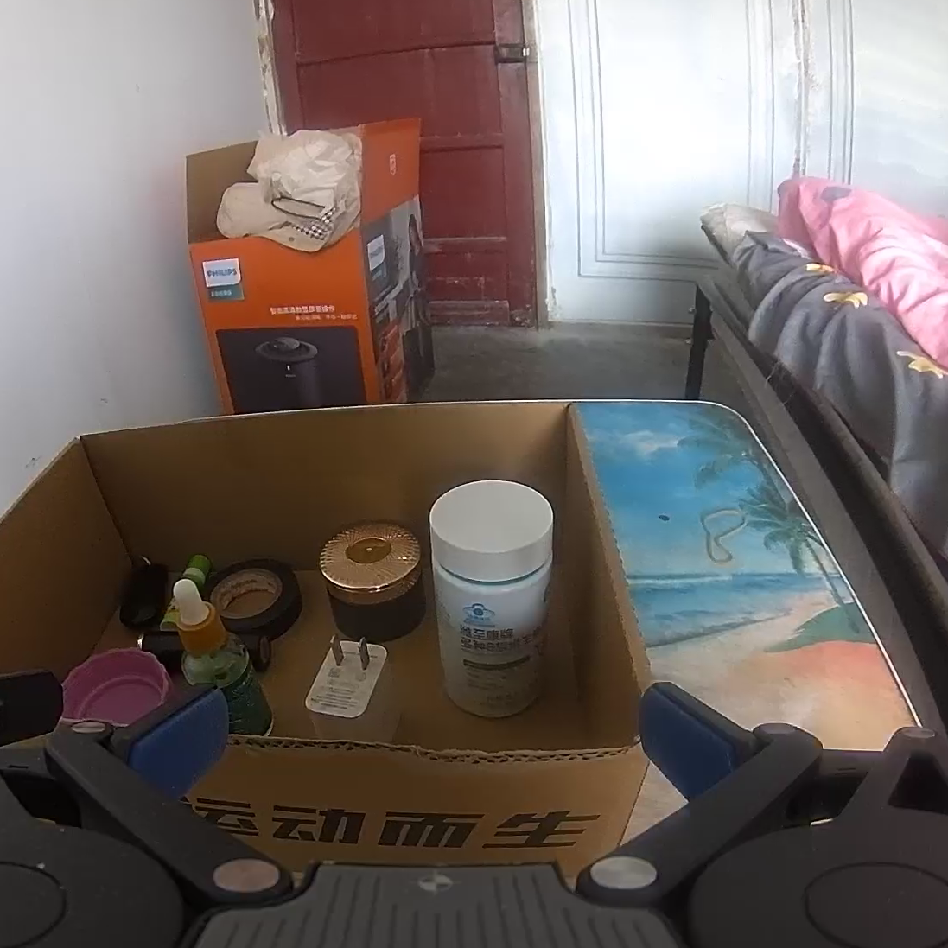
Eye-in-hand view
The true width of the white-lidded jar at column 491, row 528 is 5 cm.
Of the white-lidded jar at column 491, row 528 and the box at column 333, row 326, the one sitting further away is the box.
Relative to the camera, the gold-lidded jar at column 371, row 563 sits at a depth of 34 cm.
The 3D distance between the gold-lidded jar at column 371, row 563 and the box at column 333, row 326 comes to 109 cm.
